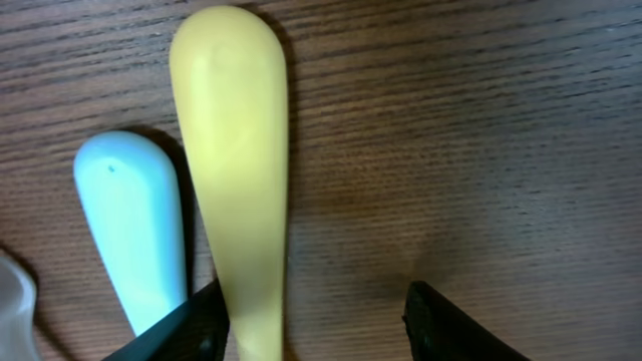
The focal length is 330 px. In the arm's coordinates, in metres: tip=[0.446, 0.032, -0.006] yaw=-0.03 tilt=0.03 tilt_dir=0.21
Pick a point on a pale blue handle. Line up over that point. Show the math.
Pale blue handle: pixel (123, 168)
Going straight down, the gripper lands at: (317, 290)
Offset right in the image ≈ -0.042 m
Offset up in the image ≈ 0.043 m
Image right, in the arm's axes = (cos(yaw), sin(yaw)) = (cos(-0.03), sin(-0.03)) = (1.000, -0.030)
Image up, in the arm's axes = (-sin(yaw), cos(yaw)) = (0.030, 1.000)
Move = offset right × image right + offset up × image up = -0.042 × (1.000, -0.030) + 0.043 × (0.030, 1.000) = (-0.041, 0.044) m
New position = tip + move = (0.446, 0.032) + (-0.041, 0.044) = (0.405, 0.076) m
Length of the move = √((-0.041)² + 0.044²) = 0.060 m
Lined up to begin with (within 0.02 m)? 0.060 ≥ 0.02, so no
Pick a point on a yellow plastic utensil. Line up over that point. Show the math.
Yellow plastic utensil: pixel (226, 54)
Going straight down, the gripper lands at: (317, 290)
Offset right in the image ≈ -0.018 m
Offset up in the image ≈ 0.066 m
Image right, in the arm's axes = (cos(yaw), sin(yaw)) = (cos(-0.03), sin(-0.03)) = (1.000, -0.030)
Image up, in the arm's axes = (-sin(yaw), cos(yaw)) = (0.030, 1.000)
Move = offset right × image right + offset up × image up = -0.018 × (1.000, -0.030) + 0.066 × (0.030, 1.000) = (-0.016, 0.067) m
New position = tip + move = (0.446, 0.032) + (-0.016, 0.067) = (0.430, 0.099) m
Length of the move = √((-0.016)² + 0.067²) = 0.069 m
Lined up to begin with (within 0.02 m)? 0.069 ≥ 0.02, so no
